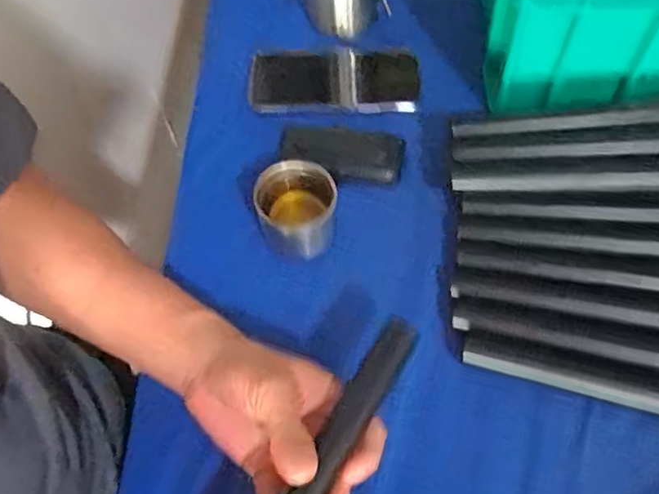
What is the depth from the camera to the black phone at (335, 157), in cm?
50.8
